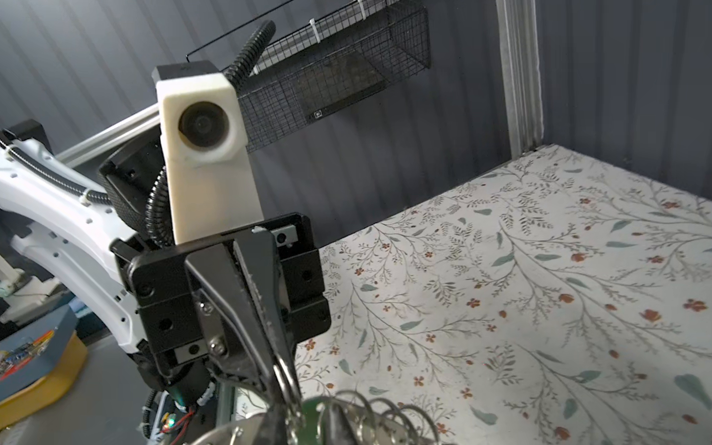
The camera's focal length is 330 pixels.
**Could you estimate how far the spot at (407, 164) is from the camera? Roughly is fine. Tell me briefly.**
In camera coordinates, the spot at (407, 164) has a depth of 79 centimetres.

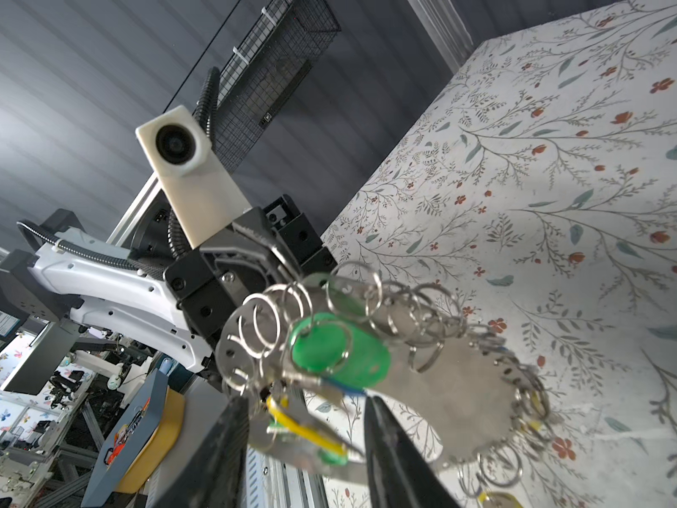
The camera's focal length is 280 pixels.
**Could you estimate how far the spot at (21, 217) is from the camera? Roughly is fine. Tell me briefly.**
In camera coordinates, the spot at (21, 217) has a depth of 54 centimetres.

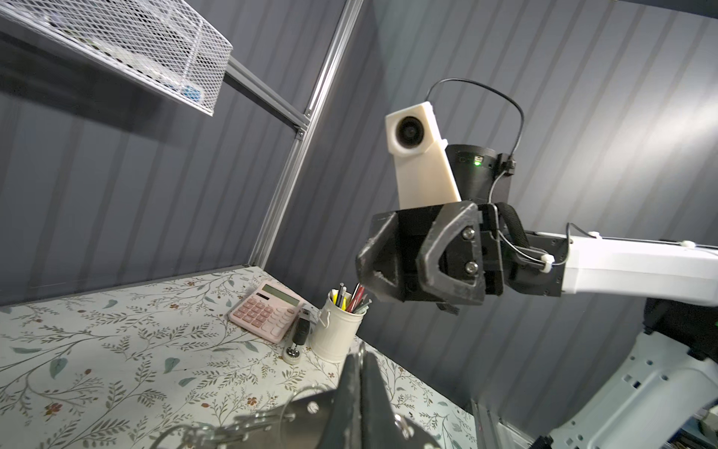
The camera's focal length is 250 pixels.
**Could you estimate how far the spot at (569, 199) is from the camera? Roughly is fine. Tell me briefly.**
In camera coordinates, the spot at (569, 199) has a depth of 59 centimetres.

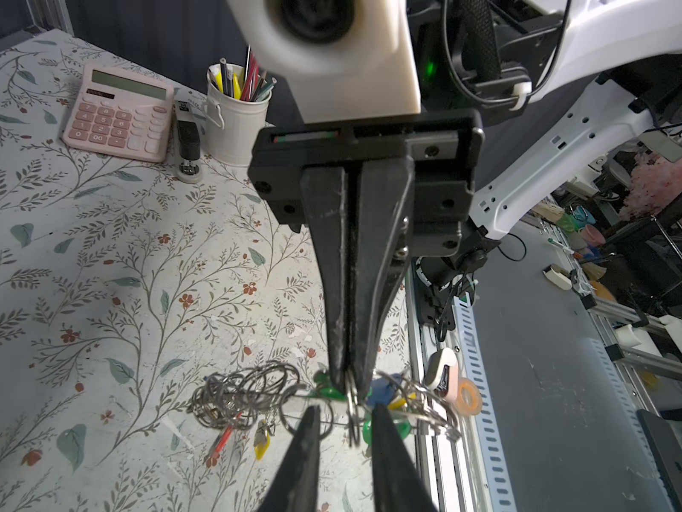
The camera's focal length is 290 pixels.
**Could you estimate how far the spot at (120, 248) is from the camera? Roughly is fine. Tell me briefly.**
In camera coordinates, the spot at (120, 248) has a depth of 36 centimetres.

